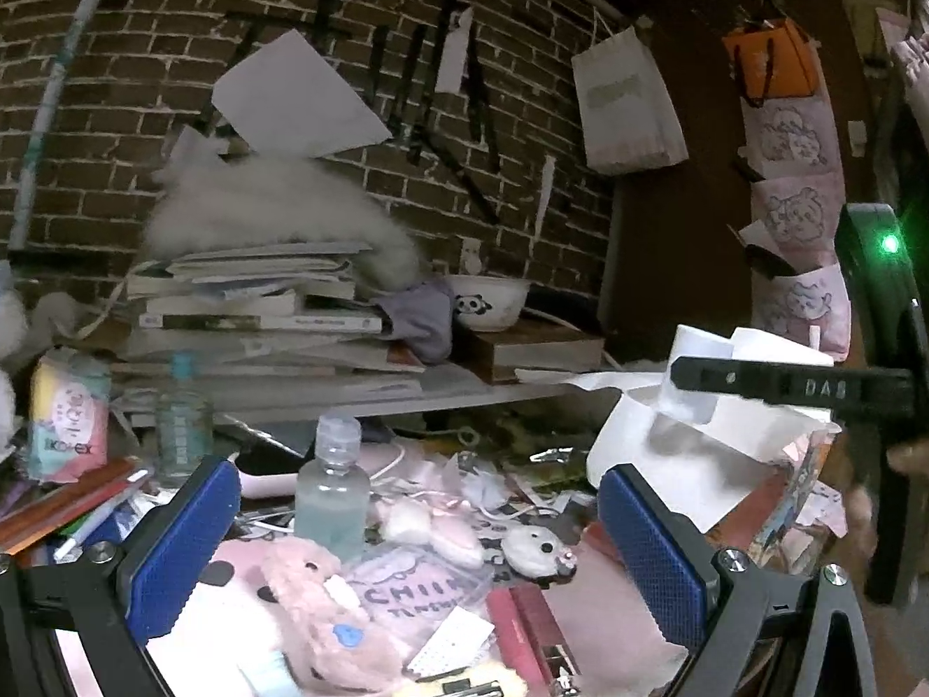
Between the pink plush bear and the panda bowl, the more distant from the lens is the panda bowl.
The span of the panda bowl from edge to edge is 8.3 cm.
